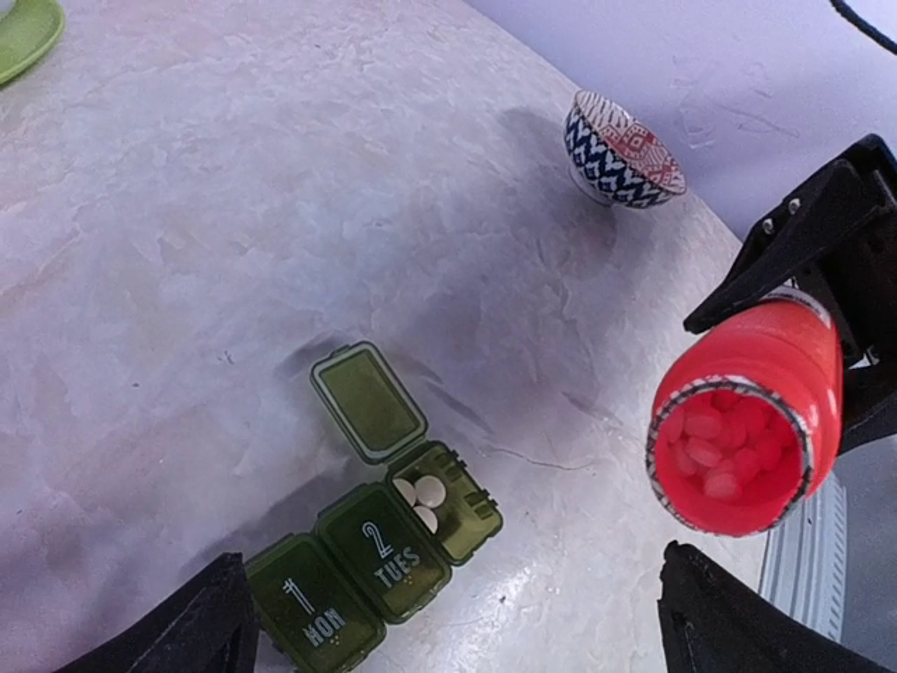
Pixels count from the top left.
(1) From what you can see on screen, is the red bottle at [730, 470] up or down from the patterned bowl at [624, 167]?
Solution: Down.
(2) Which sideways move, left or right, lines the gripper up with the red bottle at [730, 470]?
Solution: Right.
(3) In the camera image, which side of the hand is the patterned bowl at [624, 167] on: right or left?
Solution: Right.
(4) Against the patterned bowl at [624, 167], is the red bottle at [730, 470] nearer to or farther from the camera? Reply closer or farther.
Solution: Closer.
